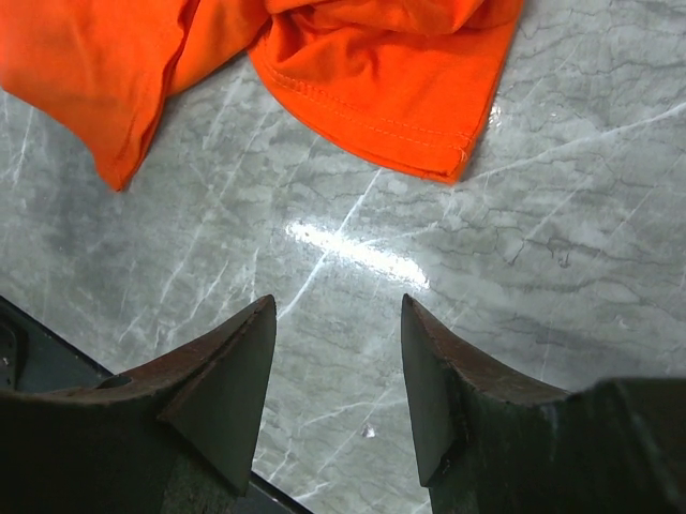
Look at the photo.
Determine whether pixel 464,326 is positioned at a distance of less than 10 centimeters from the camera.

no

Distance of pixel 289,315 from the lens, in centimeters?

24.6 centimeters

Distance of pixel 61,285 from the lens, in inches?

14.0 inches

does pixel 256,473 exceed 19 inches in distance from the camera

no

